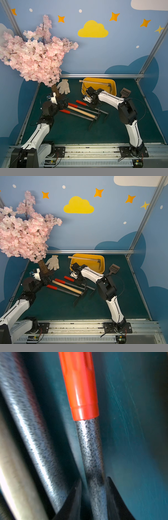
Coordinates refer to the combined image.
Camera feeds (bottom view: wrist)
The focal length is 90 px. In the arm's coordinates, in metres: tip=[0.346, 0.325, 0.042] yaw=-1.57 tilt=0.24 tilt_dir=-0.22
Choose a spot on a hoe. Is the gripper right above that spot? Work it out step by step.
Hoe: at (86, 442)
Going straight down, the gripper lands at: (91, 487)
Offset right in the image ≈ -0.004 m
Offset up in the image ≈ 0.045 m
Image right, in the arm's axes = (cos(yaw), sin(yaw)) = (cos(-1.57), sin(-1.57)) = (0.001, -1.000)
Image up, in the arm's axes = (-sin(yaw), cos(yaw)) = (1.000, 0.001)
Move = offset right × image right + offset up × image up = -0.004 × (0.001, -1.000) + 0.045 × (1.000, 0.001) = (0.045, 0.004) m
Goal = tip + move = (0.346, 0.325) + (0.045, 0.004) = (0.391, 0.329) m
Distance to move = √(0.045² + 0.004²) = 0.045 m
Lined up (within 0.02 m)? 0.045 ≥ 0.02, so no
